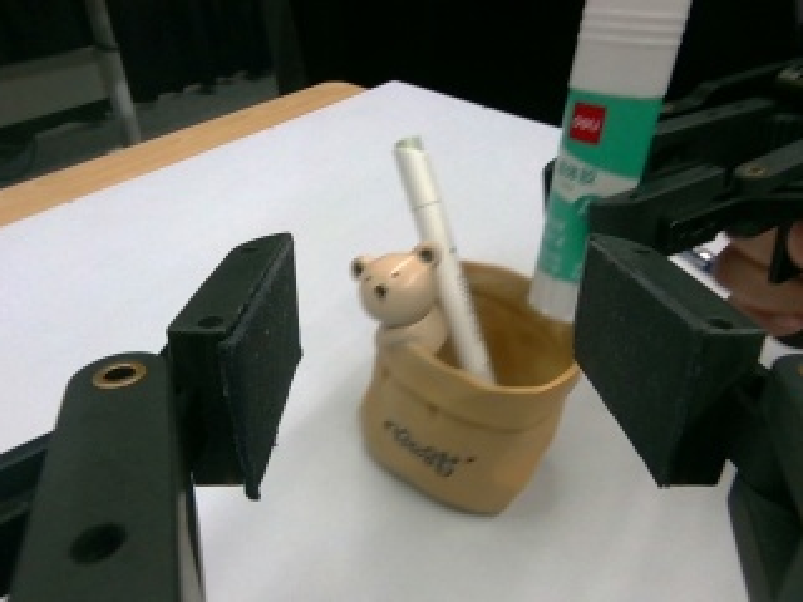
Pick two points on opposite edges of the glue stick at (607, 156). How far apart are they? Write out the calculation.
Real span ~ 2.4 cm
Edges: (560, 144), (643, 165)
Span in pixels = sqrt((643 - 560)**2 + (165 - 144)**2) = 86 px
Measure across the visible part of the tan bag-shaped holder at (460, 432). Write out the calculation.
Real span ~ 9.6 cm
Edges: (417, 488), (522, 277)
Span in pixels = sqrt((522 - 417)**2 + (488 - 277)**2) = 236 px
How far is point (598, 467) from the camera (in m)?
0.24
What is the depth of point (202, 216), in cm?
39.7
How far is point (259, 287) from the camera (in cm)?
8.7
